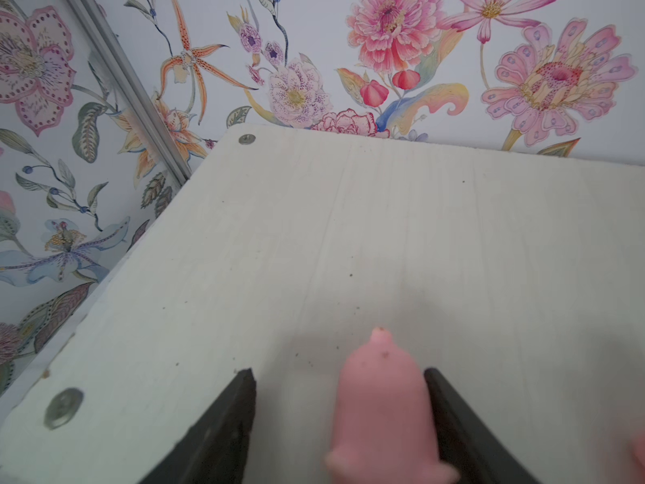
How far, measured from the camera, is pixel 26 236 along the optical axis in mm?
484

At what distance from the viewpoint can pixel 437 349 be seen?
0.107 metres

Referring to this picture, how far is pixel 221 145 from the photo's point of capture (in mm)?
194

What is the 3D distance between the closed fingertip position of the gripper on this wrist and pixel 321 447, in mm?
19

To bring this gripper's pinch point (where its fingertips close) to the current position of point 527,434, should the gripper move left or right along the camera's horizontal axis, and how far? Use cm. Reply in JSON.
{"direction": "right", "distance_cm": 6.5}

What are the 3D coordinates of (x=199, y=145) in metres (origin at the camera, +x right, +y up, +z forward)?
(-0.286, 0.213, 0.638)

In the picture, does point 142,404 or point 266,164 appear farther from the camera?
point 266,164

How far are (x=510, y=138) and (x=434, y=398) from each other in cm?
44.3

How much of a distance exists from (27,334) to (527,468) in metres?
0.743

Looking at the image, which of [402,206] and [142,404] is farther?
[402,206]

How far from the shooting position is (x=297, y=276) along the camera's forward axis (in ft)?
0.430

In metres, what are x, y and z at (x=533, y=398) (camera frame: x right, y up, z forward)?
(0.076, -0.052, 0.095)

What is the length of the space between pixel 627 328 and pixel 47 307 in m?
0.778

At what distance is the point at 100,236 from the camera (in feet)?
1.952

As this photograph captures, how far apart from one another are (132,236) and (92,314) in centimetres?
63.3

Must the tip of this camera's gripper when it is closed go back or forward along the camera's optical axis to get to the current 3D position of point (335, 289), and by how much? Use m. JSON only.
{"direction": "forward", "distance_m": 0.029}

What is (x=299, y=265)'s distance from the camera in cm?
13.5

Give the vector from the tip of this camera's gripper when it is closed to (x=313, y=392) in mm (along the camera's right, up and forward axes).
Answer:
(-7, -6, 7)

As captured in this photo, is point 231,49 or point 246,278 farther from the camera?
point 231,49

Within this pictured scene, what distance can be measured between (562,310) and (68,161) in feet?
2.317

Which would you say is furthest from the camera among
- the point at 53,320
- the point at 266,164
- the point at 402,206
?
the point at 53,320

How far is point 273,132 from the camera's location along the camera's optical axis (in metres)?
0.200

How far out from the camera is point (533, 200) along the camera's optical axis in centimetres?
14.5

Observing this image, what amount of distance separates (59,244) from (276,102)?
0.474 metres

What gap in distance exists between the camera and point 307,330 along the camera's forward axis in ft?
0.382

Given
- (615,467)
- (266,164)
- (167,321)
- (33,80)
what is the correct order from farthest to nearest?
(33,80), (266,164), (167,321), (615,467)

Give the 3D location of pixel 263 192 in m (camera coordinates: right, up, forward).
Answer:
(-0.035, 0.028, 0.164)
